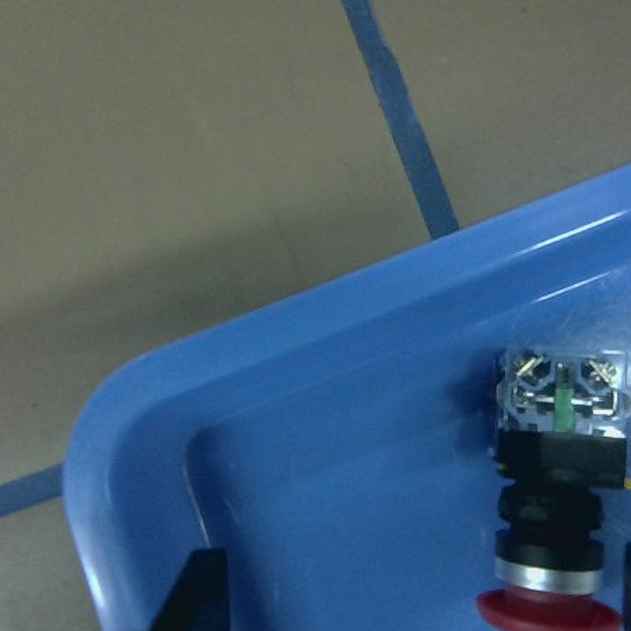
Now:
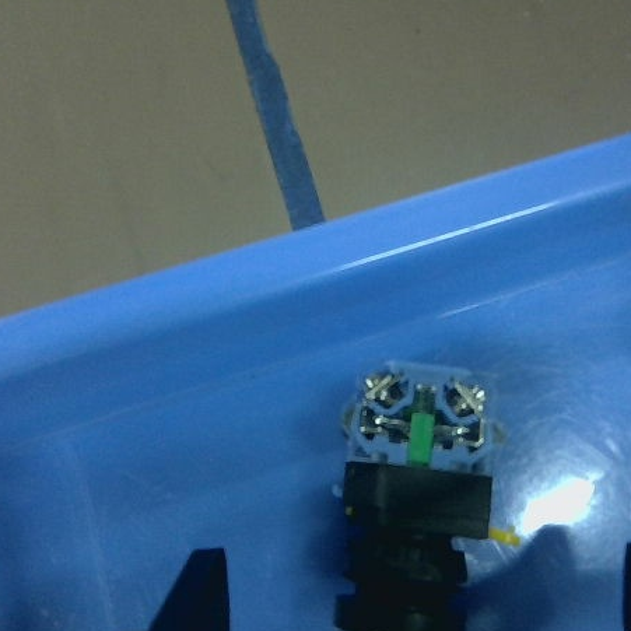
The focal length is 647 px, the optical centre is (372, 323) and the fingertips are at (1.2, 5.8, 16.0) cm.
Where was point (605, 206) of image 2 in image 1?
out of view
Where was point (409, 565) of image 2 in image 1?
[556, 510]
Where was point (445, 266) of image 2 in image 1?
[572, 252]
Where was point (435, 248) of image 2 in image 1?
[565, 242]
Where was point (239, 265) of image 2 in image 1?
[393, 267]
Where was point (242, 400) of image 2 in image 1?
[397, 374]
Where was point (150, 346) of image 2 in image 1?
[323, 341]
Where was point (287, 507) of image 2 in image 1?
[444, 459]
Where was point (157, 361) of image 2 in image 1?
[328, 351]
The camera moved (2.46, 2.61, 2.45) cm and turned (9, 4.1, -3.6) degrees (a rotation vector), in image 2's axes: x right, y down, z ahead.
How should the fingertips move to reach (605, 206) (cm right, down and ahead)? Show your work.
Same point in image 1: out of view, so can't triangulate
Estimated depth ≈ 16.0 cm
Right of the camera = (x - centre x) * depth / focal length = (605 - 372) * 16.0 / 647 = 5.8 cm
Down from the camera = (y - centre y) * depth / focal length = (206 - 323) * 16.0 / 647 = -2.9 cm
Offset = (right, down, depth) - fingertips = (5.8, -2.9, 16.0) - (1.2, 5.8, 16.0) = (4.6, -8.7, 0.0) cm
Would closing now pinch that exact spot? no
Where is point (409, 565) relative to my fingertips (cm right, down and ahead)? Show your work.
Same point in image 1: (556, 510)
Lens distortion: small
Corrected for the turn = (556, 510) rotated by (-9, -4.1, 3.6) degrees = (501, 632)
Parallax in x = 501 - 409 = 92 px
Pixels from centre = 501 - 372 = 129 px
Depth = (focal length * move right - pixels from centre * move ahead) / parallax = (647 * 2.46 - 129 * 2.45) / 92 = (1591.62 - 316.05) / 92 = 1275.57 / 92 = 13.9 cm
Right of the camera = (x - centre x) * depth / focal length = (409 - 372) * 13.9 / 647 = 0.8 cm
Down from the camera = (y - centre y) * depth / focal length = (565 - 323) * 13.9 / 647 = 5.2 cm
Offset = (right, down, depth) - fingertips = (0.8, 5.2, 13.9) - (1.2, 5.8, 16.0) = (-0.4, -0.6, -2.1) cm
Would closing now pinch that exact spot? yes
